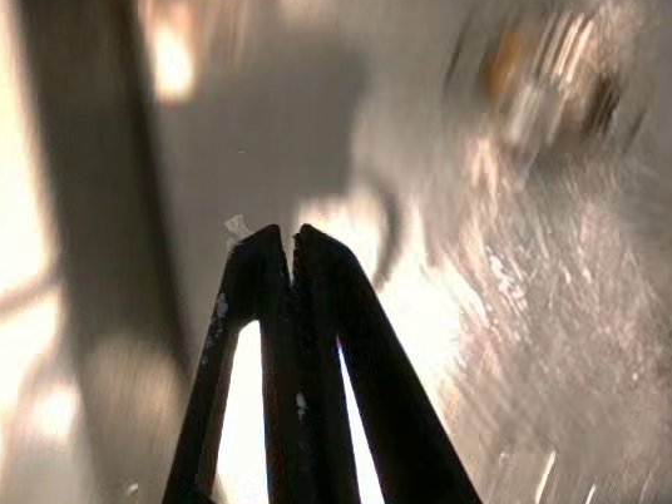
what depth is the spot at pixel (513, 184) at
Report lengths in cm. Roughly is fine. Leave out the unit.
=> 51
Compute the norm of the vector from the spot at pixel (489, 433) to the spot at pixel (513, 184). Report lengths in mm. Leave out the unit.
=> 150
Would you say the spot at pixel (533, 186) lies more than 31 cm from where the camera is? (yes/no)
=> yes
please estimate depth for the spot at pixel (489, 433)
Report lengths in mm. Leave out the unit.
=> 505
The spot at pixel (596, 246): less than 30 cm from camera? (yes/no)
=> no
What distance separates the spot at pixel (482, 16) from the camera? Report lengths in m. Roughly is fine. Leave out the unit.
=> 0.50
